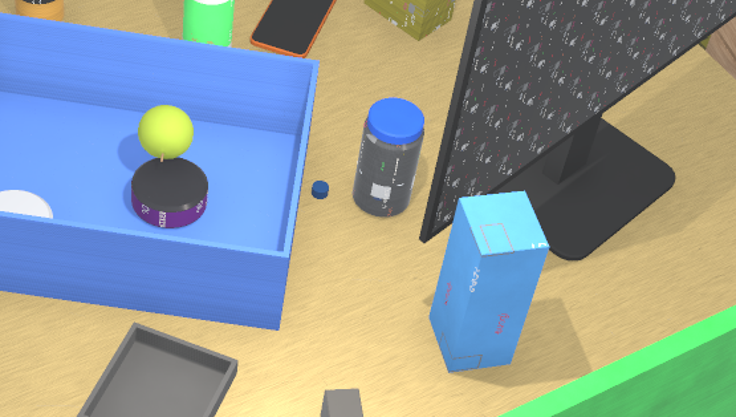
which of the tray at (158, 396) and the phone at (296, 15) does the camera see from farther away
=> the phone
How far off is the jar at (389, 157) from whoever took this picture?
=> 1.60 m
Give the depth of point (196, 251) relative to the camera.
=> 1.47 m
